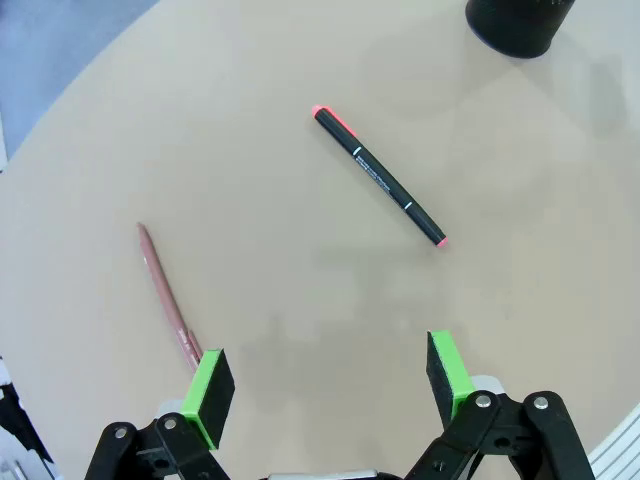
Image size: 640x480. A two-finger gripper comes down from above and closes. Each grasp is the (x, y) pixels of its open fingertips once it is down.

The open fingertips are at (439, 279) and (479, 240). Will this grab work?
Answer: No

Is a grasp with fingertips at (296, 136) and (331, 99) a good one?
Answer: No

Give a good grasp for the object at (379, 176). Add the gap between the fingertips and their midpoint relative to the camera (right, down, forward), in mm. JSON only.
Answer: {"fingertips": [[357, 186], [392, 157]], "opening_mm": 33, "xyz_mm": [37, -54, 252]}

